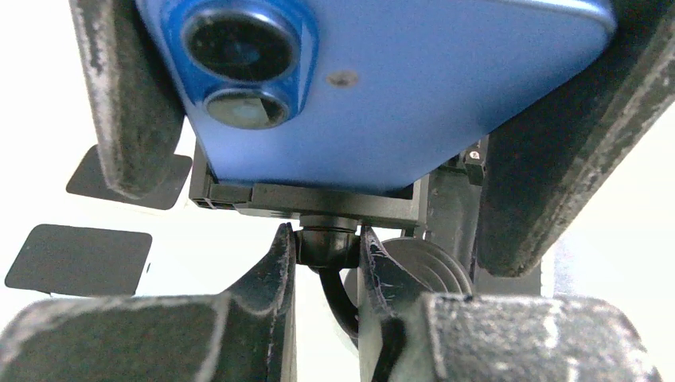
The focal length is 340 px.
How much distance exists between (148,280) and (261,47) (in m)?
0.36

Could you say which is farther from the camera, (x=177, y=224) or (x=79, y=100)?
(x=79, y=100)

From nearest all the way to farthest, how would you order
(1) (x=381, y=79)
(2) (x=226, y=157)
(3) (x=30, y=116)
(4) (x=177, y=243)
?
1. (1) (x=381, y=79)
2. (2) (x=226, y=157)
3. (4) (x=177, y=243)
4. (3) (x=30, y=116)

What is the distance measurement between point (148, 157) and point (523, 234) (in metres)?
0.07

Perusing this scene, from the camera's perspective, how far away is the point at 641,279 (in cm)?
30.2

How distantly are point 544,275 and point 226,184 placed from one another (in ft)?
1.01

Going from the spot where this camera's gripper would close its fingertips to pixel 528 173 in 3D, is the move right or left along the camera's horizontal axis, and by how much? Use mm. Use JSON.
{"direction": "right", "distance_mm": 41}

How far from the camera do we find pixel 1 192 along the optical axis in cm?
40.9

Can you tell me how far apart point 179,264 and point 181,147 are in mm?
148

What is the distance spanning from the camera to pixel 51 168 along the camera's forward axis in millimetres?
420

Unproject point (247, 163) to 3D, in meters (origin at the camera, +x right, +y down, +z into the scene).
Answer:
(-0.028, -0.009, 0.104)

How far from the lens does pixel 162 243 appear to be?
35.9cm

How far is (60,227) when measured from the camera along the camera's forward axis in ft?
1.22

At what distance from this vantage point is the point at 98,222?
375mm

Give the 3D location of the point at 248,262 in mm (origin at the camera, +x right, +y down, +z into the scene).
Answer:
(-91, 71, 343)

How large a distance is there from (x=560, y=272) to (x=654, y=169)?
0.529 feet

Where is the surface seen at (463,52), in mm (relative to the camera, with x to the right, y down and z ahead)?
(21, -24, 59)

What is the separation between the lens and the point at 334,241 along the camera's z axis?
0.12m

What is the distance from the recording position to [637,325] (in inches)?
11.26

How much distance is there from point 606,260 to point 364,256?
317 millimetres

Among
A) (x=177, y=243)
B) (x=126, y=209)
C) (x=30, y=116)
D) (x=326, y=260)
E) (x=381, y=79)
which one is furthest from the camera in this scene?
(x=30, y=116)

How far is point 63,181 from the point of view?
40.8 centimetres

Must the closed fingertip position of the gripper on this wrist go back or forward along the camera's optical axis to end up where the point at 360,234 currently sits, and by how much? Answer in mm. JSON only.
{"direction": "back", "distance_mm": 21}

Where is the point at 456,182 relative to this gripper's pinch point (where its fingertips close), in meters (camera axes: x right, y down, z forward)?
(0.125, -0.027, 0.209)

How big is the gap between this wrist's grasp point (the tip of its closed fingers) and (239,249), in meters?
0.23

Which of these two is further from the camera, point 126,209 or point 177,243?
point 126,209

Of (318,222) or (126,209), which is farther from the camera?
(126,209)
